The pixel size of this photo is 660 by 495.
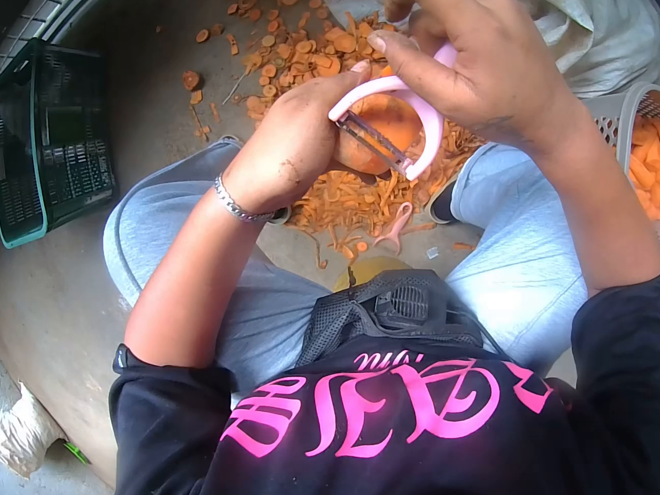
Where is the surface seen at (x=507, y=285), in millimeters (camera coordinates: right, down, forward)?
(205, 44, 320)

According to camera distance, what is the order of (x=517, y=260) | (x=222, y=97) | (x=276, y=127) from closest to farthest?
(x=276, y=127), (x=517, y=260), (x=222, y=97)

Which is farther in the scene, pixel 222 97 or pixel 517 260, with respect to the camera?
pixel 222 97

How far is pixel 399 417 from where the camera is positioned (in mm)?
172

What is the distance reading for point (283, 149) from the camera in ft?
0.54

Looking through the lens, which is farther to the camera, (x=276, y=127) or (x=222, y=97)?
(x=222, y=97)

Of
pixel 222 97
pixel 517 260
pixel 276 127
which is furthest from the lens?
pixel 222 97

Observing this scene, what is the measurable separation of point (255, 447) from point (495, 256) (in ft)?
1.10

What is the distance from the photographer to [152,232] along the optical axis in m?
0.29

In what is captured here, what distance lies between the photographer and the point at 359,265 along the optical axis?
0.78 metres

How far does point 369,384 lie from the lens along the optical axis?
214 millimetres

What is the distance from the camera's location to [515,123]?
129mm

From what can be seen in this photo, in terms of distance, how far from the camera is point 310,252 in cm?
78.0

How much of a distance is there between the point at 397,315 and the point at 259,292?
15.3 centimetres

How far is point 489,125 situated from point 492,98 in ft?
0.06

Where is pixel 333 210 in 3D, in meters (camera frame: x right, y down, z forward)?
(0.008, -0.085, 0.723)

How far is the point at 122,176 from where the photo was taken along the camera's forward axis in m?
0.73

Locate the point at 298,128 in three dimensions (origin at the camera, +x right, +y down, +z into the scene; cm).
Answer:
(-1.8, -6.4, 16.1)

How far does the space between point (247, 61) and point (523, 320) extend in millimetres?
753

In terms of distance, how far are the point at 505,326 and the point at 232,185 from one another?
0.33 meters

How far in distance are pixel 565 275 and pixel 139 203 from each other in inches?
18.64

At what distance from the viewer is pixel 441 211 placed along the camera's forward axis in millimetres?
680
